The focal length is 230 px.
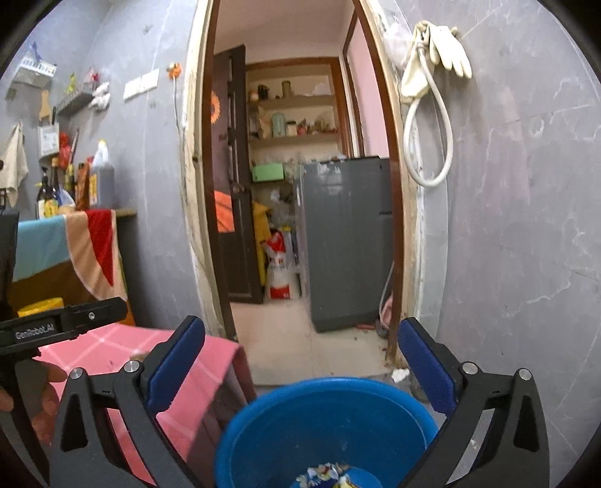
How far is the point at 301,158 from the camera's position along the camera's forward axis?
1.87 metres

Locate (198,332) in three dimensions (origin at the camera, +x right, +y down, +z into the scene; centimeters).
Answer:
(-4.7, 3.9, 9.8)

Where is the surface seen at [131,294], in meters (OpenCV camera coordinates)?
(-0.646, 0.170, 0.712)

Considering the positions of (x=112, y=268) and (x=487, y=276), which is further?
(x=112, y=268)

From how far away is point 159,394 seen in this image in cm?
5.9

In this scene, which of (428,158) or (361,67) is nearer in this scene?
(428,158)

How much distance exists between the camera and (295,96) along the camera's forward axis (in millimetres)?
1665

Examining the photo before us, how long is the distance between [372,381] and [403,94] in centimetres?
66.8

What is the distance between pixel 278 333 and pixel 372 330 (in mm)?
505

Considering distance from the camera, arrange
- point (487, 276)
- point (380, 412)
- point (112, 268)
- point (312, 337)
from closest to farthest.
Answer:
point (380, 412), point (487, 276), point (112, 268), point (312, 337)

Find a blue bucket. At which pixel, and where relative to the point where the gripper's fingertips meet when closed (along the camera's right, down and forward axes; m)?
(327,420), offset (0.049, 0.254, 0.185)

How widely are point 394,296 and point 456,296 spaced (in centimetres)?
26.5

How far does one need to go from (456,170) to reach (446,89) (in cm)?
26.6

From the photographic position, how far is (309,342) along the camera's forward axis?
1080mm

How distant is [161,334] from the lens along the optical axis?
1.086ft

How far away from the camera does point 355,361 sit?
2.950ft

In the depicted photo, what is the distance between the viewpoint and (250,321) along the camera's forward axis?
1343mm

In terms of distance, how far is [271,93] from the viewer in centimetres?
174.1

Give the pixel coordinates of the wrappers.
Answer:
(331, 475)
